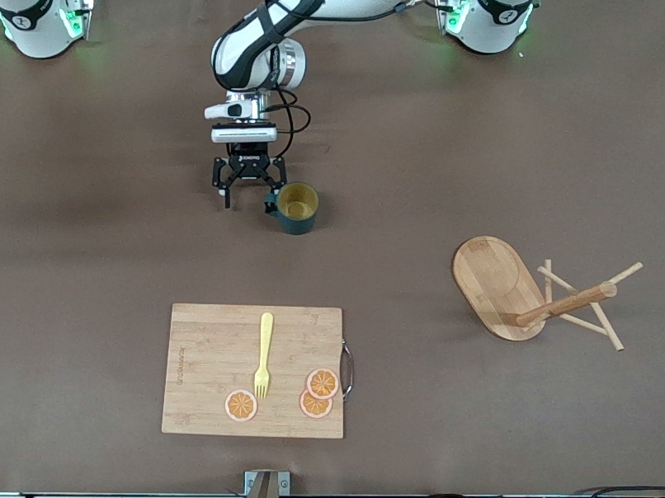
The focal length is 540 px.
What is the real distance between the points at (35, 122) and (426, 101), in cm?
89.0
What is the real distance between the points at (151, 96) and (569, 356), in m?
1.022
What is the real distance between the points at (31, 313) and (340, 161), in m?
0.709
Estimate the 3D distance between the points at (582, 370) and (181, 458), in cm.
76.2
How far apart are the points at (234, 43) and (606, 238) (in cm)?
84.6
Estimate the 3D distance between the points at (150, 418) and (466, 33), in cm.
108.5
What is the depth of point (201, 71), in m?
1.272
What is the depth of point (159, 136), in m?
1.215
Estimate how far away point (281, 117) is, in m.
1.222
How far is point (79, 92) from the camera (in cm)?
125.3
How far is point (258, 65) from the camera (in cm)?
91.8
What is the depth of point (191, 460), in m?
0.979
